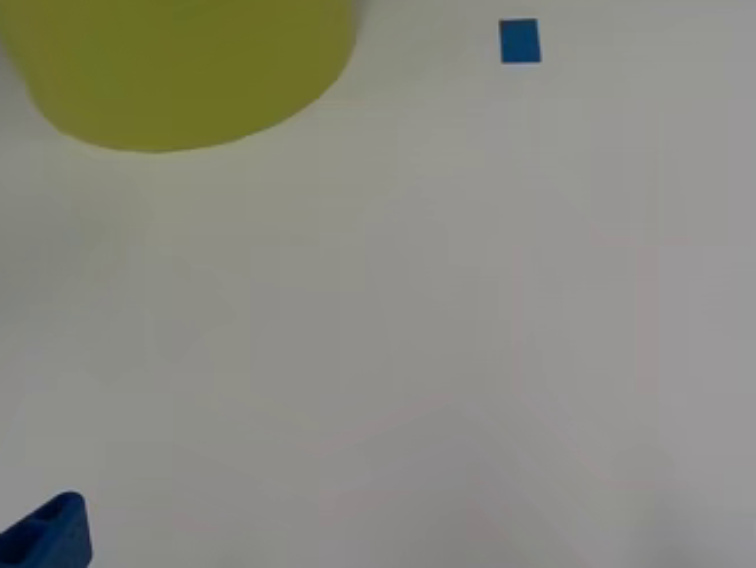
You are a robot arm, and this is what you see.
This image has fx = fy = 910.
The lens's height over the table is 25 cm.
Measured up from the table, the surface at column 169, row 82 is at 4 cm.
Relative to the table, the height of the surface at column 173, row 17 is 7 cm.
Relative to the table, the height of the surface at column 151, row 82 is 4 cm.
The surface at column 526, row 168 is 0 cm above the table.
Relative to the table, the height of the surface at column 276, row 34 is 4 cm.
